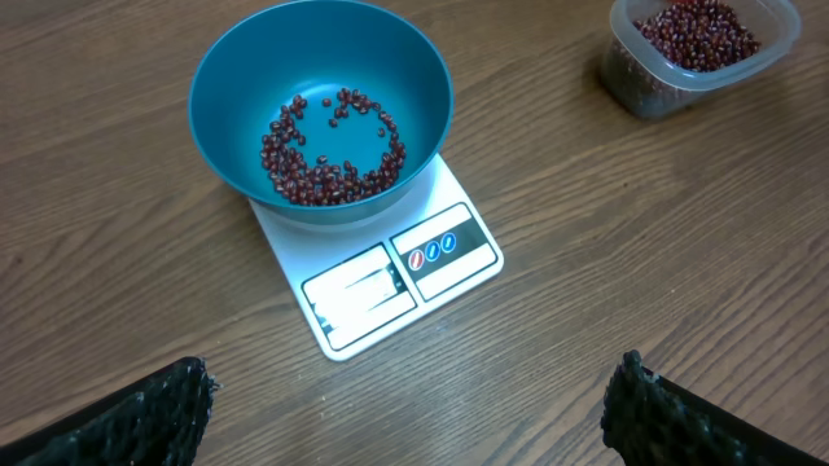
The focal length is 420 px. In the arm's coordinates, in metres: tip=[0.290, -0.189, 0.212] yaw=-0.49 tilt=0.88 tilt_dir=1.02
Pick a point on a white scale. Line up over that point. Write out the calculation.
White scale: at (378, 269)
Where the gripper would land: (392, 408)
Error right in the picture ≈ -0.014 m
Error up in the picture ≈ 0.094 m
Picture right, in the arm's axes = (cos(yaw), sin(yaw)) = (cos(-0.49), sin(-0.49)) = (0.882, -0.471)
Picture up, in the arm's axes = (-sin(yaw), cos(yaw)) = (0.471, 0.882)
Move = error right × picture right + error up × picture up = -0.014 × (0.882, -0.471) + 0.094 × (0.471, 0.882) = (0.032, 0.090) m
New position = tip + move = (0.290, -0.189) + (0.032, 0.090) = (0.322, -0.099) m
Distance to move = √(0.032² + 0.090²) = 0.096 m
Already lined up (within 0.02 m)? 0.096 ≥ 0.02, so no
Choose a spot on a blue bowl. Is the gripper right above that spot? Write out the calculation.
Blue bowl: at (312, 47)
Where the gripper would land: (392, 408)
Error right in the picture ≈ -0.071 m
Error up in the picture ≈ 0.254 m
Picture right, in the arm's axes = (cos(yaw), sin(yaw)) = (cos(-0.49), sin(-0.49)) = (0.882, -0.471)
Picture up, in the arm's axes = (-sin(yaw), cos(yaw)) = (0.471, 0.882)
Move = error right × picture right + error up × picture up = -0.071 × (0.882, -0.471) + 0.254 × (0.471, 0.882) = (0.057, 0.257) m
New position = tip + move = (0.290, -0.189) + (0.057, 0.257) = (0.347, 0.068) m
Distance to move = √(0.057² + 0.257²) = 0.263 m
Lined up (within 0.02 m)? 0.263 ≥ 0.02, so no
